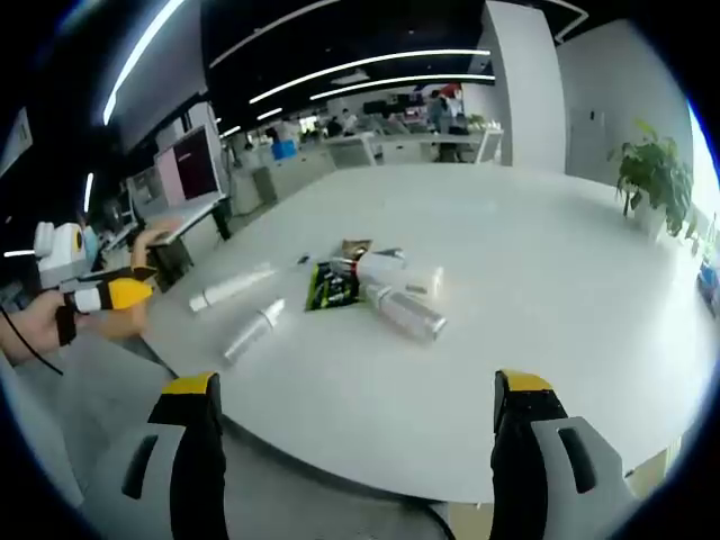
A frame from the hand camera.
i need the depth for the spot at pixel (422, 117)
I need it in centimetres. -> 412 centimetres
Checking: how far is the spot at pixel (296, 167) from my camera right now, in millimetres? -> 2640 millimetres
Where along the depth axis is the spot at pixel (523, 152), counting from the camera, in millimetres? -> 1970 millimetres
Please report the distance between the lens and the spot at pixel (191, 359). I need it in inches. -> 11 inches
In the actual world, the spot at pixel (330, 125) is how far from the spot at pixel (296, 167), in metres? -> 2.95 metres
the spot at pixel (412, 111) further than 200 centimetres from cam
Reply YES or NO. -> YES
